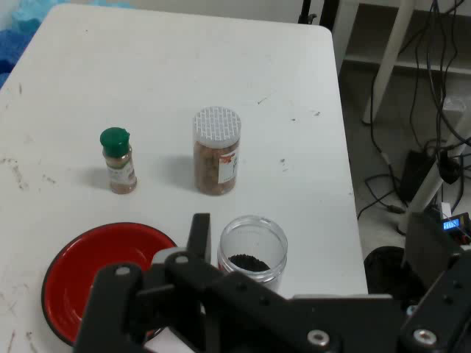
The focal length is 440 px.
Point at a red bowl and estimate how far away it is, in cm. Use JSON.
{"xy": [87, 272], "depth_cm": 53.5}
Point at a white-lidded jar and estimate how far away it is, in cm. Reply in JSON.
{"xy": [217, 151], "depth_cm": 57.9}
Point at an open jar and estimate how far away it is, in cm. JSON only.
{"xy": [252, 256], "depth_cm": 40.6}
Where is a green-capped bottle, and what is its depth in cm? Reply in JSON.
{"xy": [118, 159], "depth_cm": 58.9}
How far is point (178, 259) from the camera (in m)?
0.140
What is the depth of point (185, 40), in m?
0.894
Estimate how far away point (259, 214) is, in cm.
63.4
